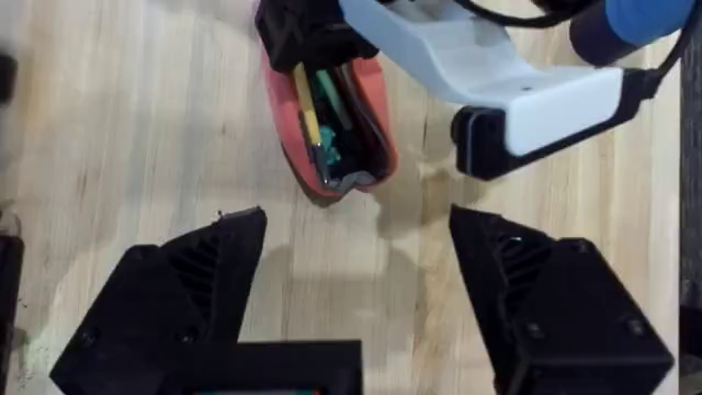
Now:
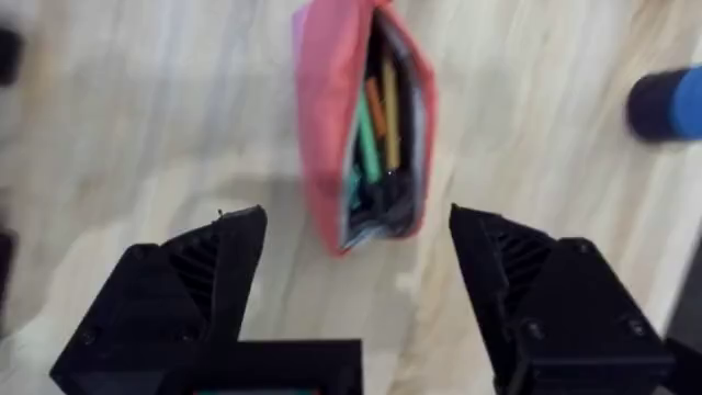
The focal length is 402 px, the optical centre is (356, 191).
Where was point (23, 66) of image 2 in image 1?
[18, 85]
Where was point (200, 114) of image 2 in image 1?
[180, 102]
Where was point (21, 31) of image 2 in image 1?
[14, 56]
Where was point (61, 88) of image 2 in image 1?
[54, 99]
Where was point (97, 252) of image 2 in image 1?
[100, 245]
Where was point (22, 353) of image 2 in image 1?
[37, 359]
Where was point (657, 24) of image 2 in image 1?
out of view
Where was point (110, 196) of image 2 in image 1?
[107, 190]
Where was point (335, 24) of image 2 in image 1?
out of view
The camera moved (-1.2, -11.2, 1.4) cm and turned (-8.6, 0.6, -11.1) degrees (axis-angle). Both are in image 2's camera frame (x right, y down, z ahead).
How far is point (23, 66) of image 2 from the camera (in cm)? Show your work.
In image 1: (18, 85)
Lens distortion: small
With the camera's turn undone = (18, 85) rotated by (8.6, -0.6, 11.1) degrees = (23, -54)
Shift in y = -54 - 66 = -120 px
Pixels from centre = -54 - 191 = -245 px
Depth = (focal length * move down - pixels from centre * move ahead) / shift = (402 * (-11.2) - (-245) * 1.4) / (-120) = (-4502.4 - (-343)) / (-120) = -4159.4 / (-120) = 34.7 cm
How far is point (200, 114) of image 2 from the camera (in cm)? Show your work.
In image 1: (180, 102)
Lens distortion: small
With the camera's turn undone = (180, 102) rotated by (8.6, -0.6, 11.1) degrees = (193, 0)
Shift in y = 0 - 114 = -114 px
Pixels from centre = 0 - 191 = -191 px
Depth = (focal length * move down - pixels from centre * move ahead) / shift = (402 * (-11.2) - (-191) * 1.4) / (-114) = (-4502.4 - (-267.4)) / (-114) = -4235 / (-114) = 37.1 cm
